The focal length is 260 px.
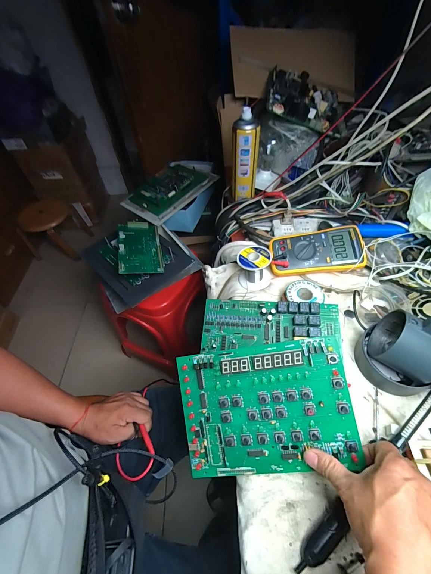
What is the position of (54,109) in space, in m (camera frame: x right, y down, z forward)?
(-0.715, -0.788, 1.135)

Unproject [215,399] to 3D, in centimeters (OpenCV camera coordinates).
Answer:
(0.0, 15.5, 35.1)

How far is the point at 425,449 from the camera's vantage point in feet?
1.021

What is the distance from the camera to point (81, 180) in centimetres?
141.3

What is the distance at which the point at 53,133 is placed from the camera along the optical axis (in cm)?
118.7

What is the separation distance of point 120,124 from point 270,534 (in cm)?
189.8

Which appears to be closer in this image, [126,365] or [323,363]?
[323,363]

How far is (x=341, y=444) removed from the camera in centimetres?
31.0

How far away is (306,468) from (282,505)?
5.2cm

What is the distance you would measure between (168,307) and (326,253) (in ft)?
1.551

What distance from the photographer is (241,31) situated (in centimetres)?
67.0

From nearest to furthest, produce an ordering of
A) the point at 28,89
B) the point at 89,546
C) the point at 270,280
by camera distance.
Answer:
the point at 89,546 → the point at 270,280 → the point at 28,89

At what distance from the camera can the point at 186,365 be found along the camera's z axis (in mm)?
362

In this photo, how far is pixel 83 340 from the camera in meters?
1.214

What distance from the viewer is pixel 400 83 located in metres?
0.483

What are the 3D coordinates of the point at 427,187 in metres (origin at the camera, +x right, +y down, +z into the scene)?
(0.412, -0.194, 0.497)

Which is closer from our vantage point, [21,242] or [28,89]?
[28,89]

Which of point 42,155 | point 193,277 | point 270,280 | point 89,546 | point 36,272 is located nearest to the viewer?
point 89,546

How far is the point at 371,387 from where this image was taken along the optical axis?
1.282 ft

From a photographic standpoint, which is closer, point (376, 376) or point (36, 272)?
point (376, 376)

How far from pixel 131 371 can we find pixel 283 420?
3.051ft

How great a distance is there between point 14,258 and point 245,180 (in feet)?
4.210

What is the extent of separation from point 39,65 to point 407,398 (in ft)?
5.478
